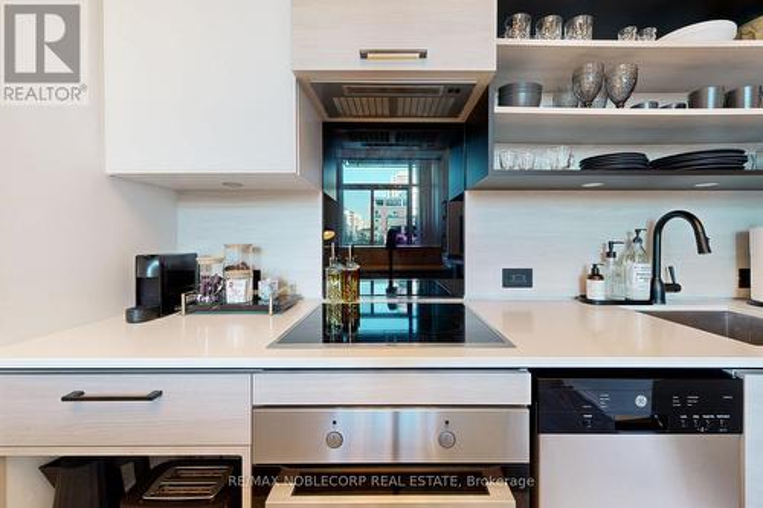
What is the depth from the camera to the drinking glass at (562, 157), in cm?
138.6
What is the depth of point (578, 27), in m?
1.289
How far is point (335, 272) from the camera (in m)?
1.554
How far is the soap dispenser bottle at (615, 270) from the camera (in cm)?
152.8
